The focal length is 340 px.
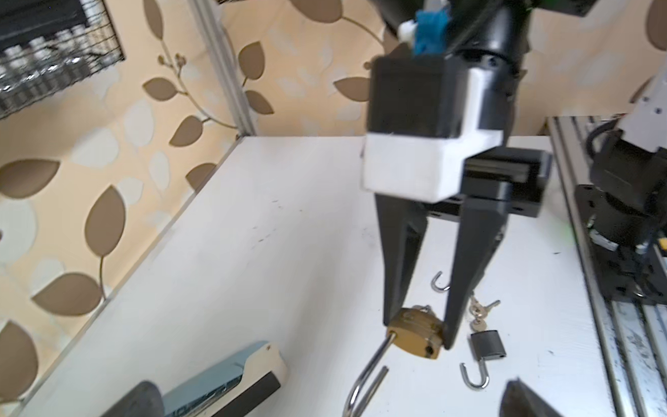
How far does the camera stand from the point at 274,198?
0.686 metres

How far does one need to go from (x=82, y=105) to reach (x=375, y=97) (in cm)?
61.8

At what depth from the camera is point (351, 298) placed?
0.486 m

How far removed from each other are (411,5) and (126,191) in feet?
2.058

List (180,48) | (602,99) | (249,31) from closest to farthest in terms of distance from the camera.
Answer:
(602,99), (180,48), (249,31)

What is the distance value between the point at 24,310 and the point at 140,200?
0.239m

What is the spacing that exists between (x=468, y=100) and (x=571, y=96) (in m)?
0.717

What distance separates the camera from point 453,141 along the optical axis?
0.112 meters

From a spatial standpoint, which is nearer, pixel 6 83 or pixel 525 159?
pixel 525 159

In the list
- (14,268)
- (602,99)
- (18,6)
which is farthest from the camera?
(602,99)

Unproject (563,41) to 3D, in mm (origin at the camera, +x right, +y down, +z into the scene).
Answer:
(420, -285, 617)

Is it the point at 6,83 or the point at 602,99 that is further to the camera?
the point at 602,99

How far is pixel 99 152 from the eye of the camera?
57.8 centimetres

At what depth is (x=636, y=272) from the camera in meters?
0.418

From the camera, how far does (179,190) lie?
750mm

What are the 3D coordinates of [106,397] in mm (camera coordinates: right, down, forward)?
(-304, 237, 452)

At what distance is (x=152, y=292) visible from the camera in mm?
570

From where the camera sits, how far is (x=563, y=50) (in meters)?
0.626

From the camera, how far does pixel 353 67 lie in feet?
2.517

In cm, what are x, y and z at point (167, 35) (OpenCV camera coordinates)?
(-34.4, -33.4, 69.7)

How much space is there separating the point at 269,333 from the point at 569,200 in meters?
0.497

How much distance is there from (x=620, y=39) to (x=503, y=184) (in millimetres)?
646

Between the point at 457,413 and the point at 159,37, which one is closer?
the point at 457,413
